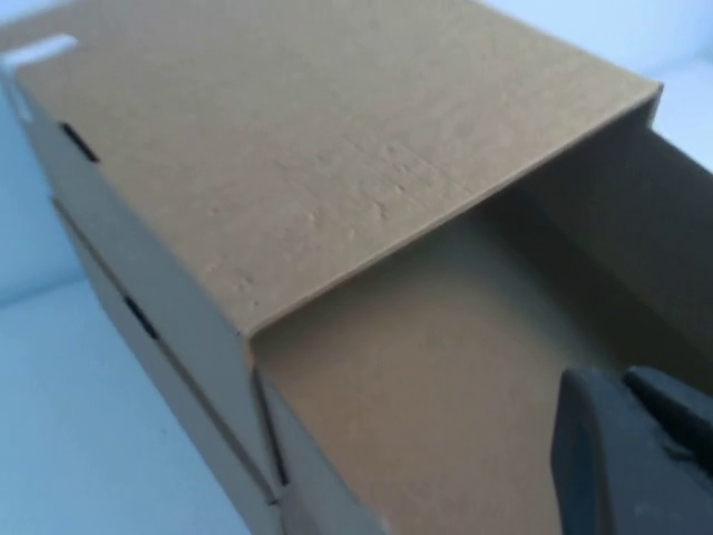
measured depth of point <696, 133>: 58.0 centimetres.
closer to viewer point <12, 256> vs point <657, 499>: Point <657, 499>.
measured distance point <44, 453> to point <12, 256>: 13.5 centimetres.
